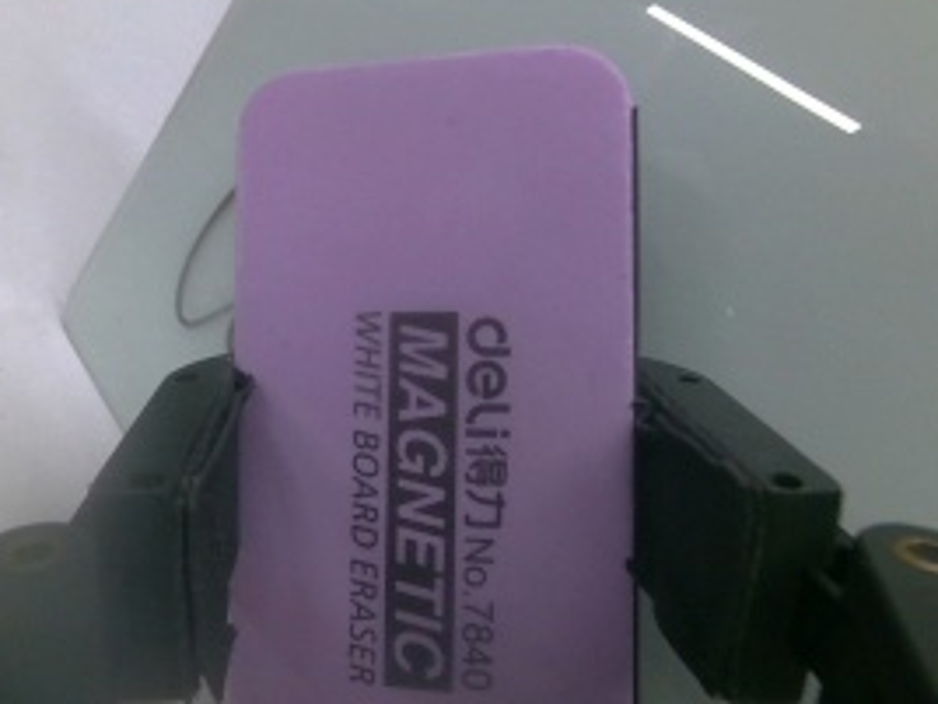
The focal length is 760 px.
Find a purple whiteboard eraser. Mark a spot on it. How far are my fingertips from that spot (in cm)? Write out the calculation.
Where the fingertips would meet: at (419, 411), depth ≈ 11.2 cm
Purple whiteboard eraser: at (435, 586), depth ≈ 7.8 cm
Forward = object depth - fingertip depth = 7.8 - 11.2 = -3.4 cm
Right of the fingertips ≈ -0.1 cm
Down from the fingertips ≈ 1.6 cm
Total distance = √(forward² + right² + down²) = √((-3.4)² + (-0.1)² + 1.6²) = 3.8 cm
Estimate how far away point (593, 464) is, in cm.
7.7
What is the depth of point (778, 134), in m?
0.102
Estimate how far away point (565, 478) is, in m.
0.077
